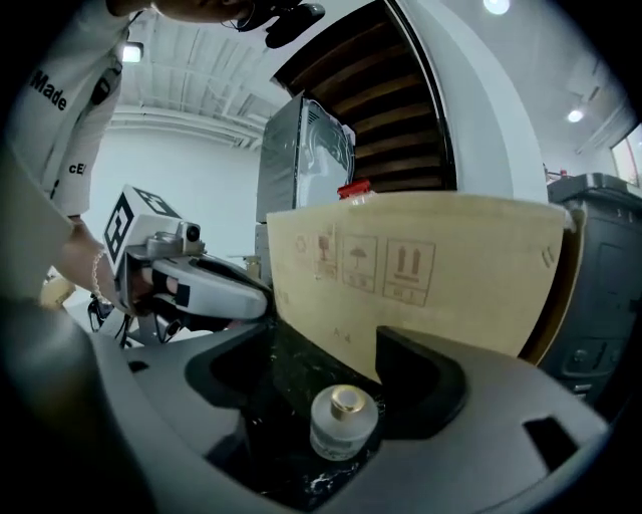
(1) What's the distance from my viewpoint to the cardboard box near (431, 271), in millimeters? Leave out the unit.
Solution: 133
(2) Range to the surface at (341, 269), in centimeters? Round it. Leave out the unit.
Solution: 21
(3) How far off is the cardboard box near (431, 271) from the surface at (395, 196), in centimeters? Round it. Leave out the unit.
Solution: 9
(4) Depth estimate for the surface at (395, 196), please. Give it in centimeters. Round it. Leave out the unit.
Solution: 14
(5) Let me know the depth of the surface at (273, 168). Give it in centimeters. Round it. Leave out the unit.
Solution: 88
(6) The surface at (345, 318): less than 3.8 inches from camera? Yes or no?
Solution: no
